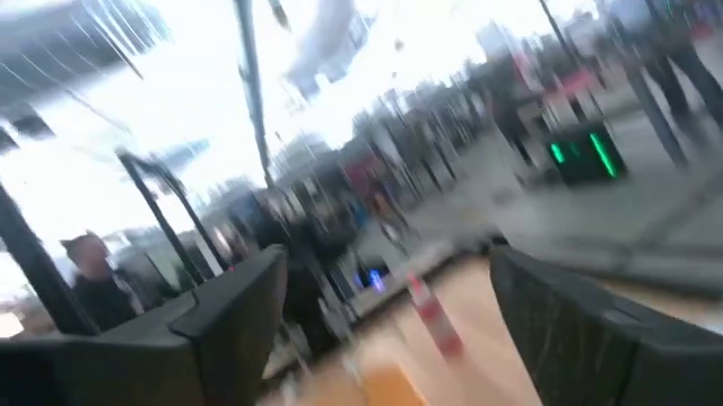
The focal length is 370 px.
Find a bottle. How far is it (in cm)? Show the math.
Location: (427, 306)
Endpoints: (411, 277), (455, 354)
Apparent span = √((455 − 411)² + (354 − 277)²) = 89 px
Actual span ≈ 12.3 cm
Distance = focal length × actual span ÷ apparent span = 370 × 12.3 ÷ 89 = 51.1 cm
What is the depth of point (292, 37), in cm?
339.9
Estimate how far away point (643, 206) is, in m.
2.58
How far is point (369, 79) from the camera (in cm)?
386.0
